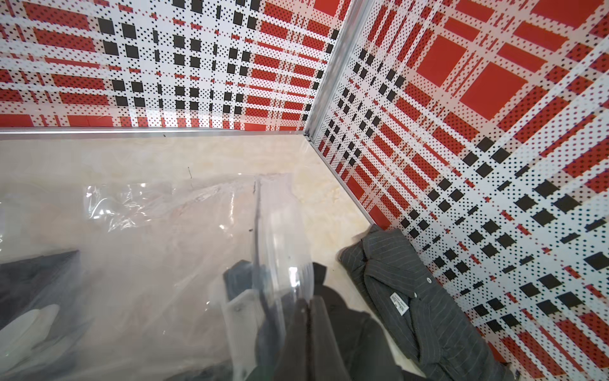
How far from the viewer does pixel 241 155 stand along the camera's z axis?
53.0cm

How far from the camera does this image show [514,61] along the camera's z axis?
0.355 meters

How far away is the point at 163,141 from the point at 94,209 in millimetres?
188

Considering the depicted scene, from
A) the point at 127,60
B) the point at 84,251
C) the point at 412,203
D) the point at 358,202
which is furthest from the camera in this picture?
the point at 358,202

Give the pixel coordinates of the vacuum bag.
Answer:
(280, 231)

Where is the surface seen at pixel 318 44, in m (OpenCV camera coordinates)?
(0.031, -0.359, 0.572)

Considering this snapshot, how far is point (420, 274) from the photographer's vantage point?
466 mm

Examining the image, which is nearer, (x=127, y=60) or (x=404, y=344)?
(x=404, y=344)

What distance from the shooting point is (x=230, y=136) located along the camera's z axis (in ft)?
1.864

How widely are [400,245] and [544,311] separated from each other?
0.806 ft

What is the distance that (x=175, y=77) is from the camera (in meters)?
0.471

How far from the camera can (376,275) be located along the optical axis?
15.90 inches

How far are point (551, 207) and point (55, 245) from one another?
73.5cm

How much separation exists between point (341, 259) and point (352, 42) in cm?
53.0

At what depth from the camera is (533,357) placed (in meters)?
0.395

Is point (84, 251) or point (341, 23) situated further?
point (341, 23)

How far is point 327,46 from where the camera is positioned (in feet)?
1.927

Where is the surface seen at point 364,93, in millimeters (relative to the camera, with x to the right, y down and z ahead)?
(158, -245, 590)
